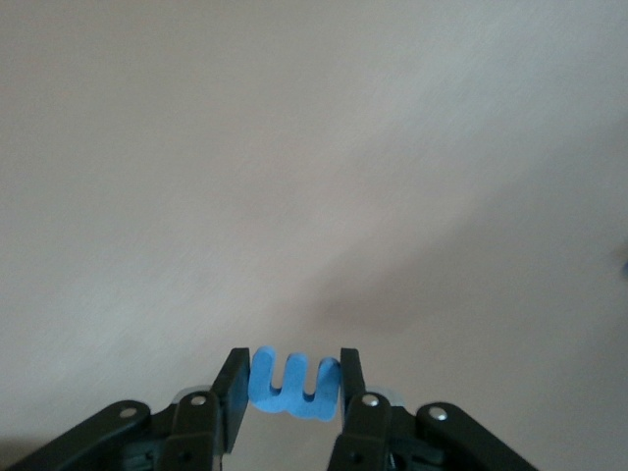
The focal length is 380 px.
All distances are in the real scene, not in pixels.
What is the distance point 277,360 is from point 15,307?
155mm

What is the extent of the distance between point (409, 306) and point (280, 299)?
0.071 m

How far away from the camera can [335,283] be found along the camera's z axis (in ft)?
0.685

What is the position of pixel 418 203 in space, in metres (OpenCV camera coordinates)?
(0.055, -0.019, 0.206)

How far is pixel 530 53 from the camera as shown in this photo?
0.201 meters

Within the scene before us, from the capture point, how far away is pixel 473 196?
20.4 cm

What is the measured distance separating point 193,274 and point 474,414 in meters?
0.173

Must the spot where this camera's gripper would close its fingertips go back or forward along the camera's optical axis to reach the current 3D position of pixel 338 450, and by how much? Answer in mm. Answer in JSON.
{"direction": "back", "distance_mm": 77}

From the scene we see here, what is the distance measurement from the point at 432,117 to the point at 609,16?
0.105m

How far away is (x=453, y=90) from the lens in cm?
20.3

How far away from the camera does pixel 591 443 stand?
20.5 centimetres

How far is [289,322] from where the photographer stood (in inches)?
8.28

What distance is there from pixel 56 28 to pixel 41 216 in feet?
0.348

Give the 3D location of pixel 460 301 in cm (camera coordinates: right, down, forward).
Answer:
(7.8, 3.4, 20.6)

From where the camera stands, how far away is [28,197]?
21.6 centimetres

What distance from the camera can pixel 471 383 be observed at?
20.7 cm

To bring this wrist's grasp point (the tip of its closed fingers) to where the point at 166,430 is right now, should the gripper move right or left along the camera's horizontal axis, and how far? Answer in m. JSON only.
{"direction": "left", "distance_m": 0.032}

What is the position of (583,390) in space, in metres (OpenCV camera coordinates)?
(0.144, 0.081, 0.204)

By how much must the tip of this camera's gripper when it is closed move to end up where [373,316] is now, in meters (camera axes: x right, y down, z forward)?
(0.041, -0.020, 0.044)

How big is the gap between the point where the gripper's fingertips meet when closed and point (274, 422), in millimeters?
64

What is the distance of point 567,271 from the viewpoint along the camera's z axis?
203 millimetres

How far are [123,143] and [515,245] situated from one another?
8.80 inches
